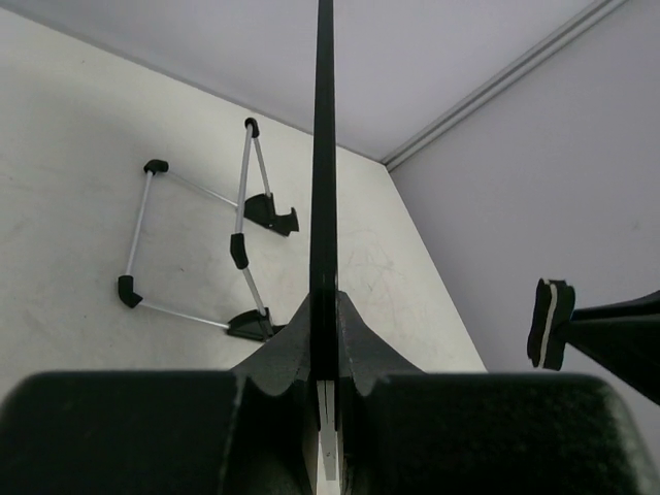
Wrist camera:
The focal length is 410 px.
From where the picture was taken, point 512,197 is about 81.2 cm away.
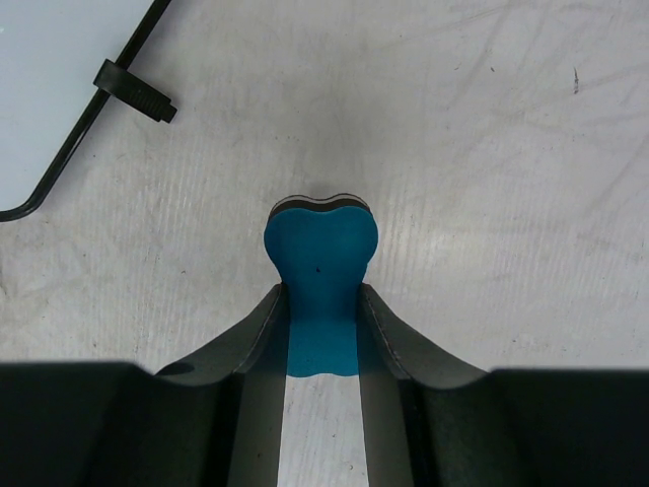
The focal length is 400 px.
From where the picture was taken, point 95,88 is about 18.9 cm away.
